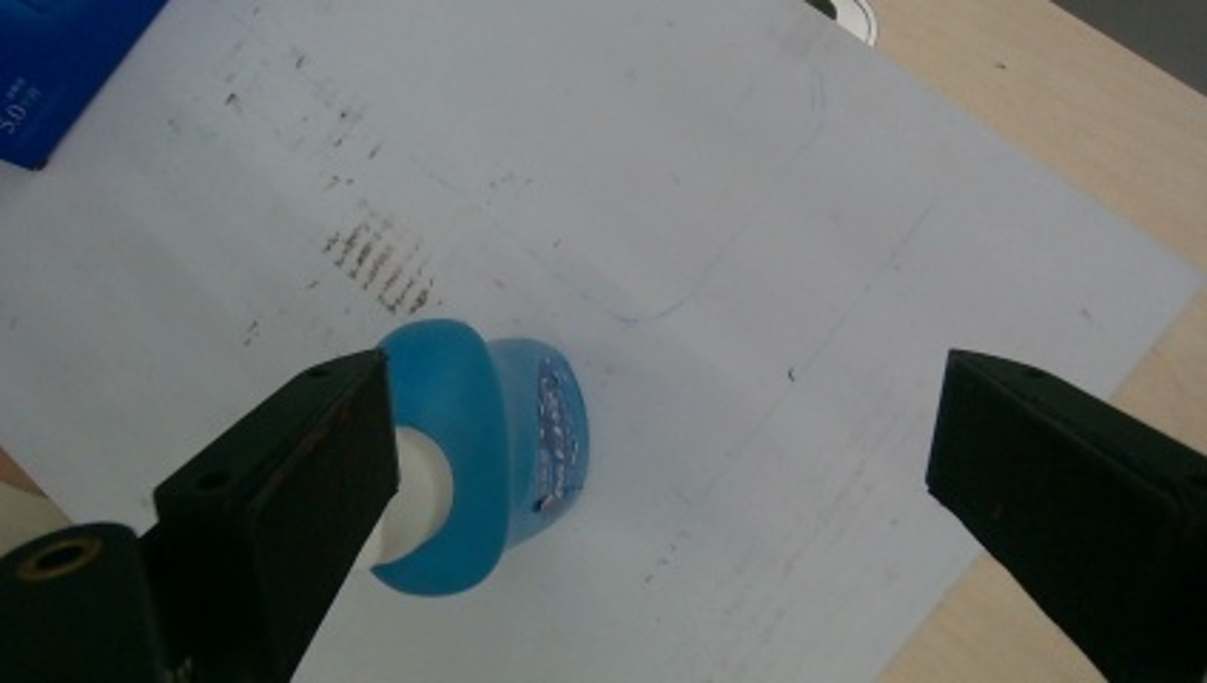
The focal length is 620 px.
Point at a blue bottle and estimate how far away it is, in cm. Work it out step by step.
Pixel: (488, 396)
Opposite edges: (472, 583), (489, 342)
Apparent span = √((489 − 472)² + (583 − 342)²) = 242 px
Actual span ≈ 7.3 cm
Depth = focal length × actual span / apparent span = 620 × 7.3 / 242 = 18.7 cm
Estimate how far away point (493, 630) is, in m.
0.334
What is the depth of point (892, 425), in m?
0.318
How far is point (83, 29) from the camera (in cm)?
36.4
